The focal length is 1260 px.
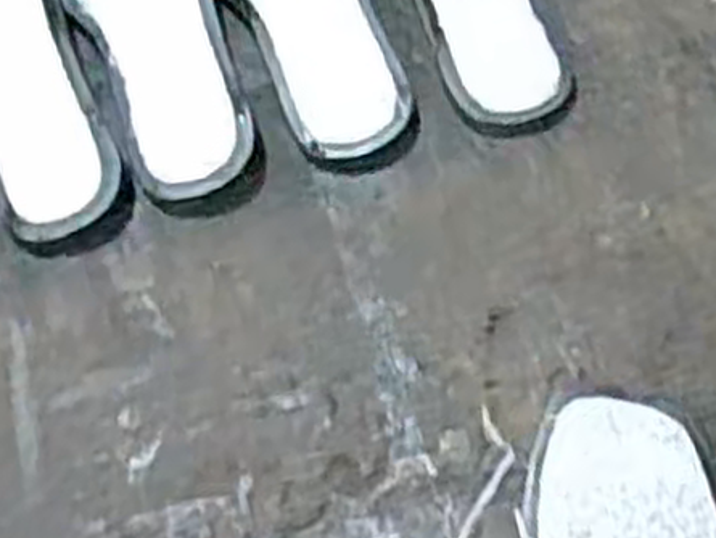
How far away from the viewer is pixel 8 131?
60.6 cm

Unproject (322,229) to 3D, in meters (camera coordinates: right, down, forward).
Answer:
(-0.017, -0.019, 0.596)

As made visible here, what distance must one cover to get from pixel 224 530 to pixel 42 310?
13.4 cm

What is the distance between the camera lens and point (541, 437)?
0.531 meters

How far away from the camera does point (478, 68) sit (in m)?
0.622

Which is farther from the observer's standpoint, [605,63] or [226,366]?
[605,63]

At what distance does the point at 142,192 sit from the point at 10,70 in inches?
3.75

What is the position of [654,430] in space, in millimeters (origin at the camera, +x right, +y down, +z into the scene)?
(124, 67, 527)

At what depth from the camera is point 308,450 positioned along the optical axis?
54.7cm

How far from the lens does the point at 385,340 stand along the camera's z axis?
0.571m

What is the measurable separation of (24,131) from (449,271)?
215 mm

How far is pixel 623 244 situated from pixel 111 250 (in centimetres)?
23.9

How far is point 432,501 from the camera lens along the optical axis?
0.536 m

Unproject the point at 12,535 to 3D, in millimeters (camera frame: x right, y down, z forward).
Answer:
(-146, 112, 533)

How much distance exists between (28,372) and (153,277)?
0.231 ft

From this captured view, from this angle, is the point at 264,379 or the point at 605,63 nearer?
the point at 264,379

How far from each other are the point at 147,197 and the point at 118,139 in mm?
34

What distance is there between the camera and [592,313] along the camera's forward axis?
569mm

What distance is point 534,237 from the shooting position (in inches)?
23.13

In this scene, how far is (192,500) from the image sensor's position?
0.540 meters
